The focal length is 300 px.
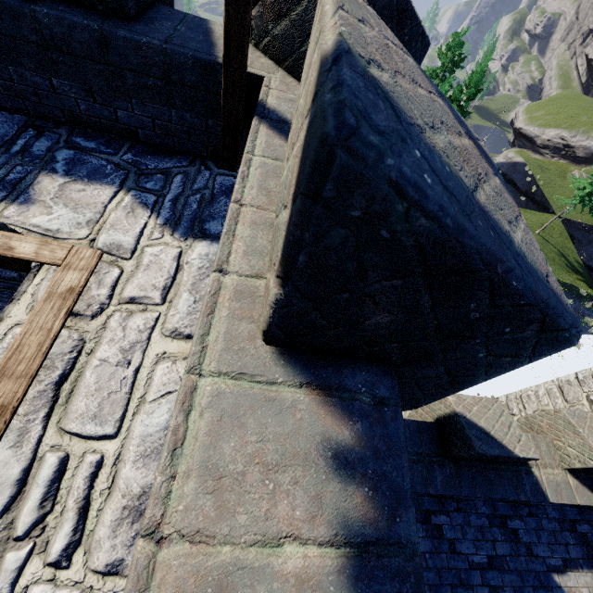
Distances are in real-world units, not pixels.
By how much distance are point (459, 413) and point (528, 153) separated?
74596mm

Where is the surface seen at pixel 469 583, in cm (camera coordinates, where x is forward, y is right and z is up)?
(654, 381, -633)

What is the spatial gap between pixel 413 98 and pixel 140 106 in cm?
311

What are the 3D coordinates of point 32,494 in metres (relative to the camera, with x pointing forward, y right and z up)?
(1.65, -1.47, -1.10)

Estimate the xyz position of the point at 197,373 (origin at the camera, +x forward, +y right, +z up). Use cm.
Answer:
(121, -40, -32)

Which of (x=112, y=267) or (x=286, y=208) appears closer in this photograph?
(x=286, y=208)

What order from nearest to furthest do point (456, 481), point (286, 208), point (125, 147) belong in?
point (286, 208), point (125, 147), point (456, 481)

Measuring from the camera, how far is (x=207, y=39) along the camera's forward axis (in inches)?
113

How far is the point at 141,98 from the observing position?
2971 mm

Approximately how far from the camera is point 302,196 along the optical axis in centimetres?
70

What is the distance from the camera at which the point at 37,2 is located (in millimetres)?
2506

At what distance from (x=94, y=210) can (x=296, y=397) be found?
270 cm

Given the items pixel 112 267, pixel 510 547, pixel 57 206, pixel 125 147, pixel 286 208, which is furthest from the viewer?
pixel 510 547

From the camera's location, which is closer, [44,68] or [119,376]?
[119,376]

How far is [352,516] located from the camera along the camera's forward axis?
107cm

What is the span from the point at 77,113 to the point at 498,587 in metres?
11.4

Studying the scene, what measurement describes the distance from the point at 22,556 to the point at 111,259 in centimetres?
194

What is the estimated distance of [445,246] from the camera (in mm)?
758

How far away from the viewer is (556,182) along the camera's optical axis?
160 feet

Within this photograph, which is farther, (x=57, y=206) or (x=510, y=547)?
(x=510, y=547)

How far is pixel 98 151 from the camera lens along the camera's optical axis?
3.17m

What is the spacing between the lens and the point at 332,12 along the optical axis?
941 millimetres

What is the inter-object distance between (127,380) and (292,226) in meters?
1.90
